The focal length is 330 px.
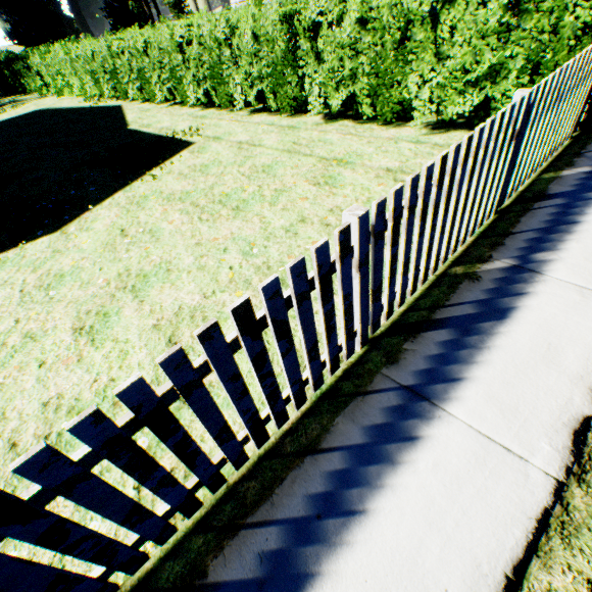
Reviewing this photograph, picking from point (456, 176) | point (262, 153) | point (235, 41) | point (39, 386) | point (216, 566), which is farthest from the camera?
point (235, 41)

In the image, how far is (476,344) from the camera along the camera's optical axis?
2.61 metres

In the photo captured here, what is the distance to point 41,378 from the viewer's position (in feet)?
10.3

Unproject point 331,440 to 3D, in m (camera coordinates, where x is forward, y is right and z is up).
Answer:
(2.20, 0.24, -0.99)

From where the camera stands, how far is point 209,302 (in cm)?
362

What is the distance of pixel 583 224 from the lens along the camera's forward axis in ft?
11.5

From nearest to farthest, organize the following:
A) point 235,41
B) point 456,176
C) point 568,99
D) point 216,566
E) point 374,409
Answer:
1. point 216,566
2. point 374,409
3. point 456,176
4. point 568,99
5. point 235,41

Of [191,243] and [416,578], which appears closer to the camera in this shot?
[416,578]

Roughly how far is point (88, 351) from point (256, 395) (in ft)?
6.51

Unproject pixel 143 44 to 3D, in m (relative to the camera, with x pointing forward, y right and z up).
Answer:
(11.32, -5.25, 8.60)

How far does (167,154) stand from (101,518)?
7.92 meters

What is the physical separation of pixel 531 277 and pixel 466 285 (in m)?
0.56

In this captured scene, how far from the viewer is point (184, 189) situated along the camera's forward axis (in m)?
6.20

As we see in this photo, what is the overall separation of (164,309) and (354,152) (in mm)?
4583

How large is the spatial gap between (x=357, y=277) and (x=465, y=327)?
1.16 m

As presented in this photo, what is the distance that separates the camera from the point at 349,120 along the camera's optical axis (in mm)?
7653

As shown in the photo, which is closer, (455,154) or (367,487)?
(367,487)

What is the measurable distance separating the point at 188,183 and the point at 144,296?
3.35 m

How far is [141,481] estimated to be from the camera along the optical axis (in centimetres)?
155

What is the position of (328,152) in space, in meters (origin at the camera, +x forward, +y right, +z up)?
(6.41, 0.60, 2.75)

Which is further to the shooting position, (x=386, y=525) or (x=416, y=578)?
(x=386, y=525)

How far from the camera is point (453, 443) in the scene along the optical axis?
6.83 feet

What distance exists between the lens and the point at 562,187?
409 centimetres
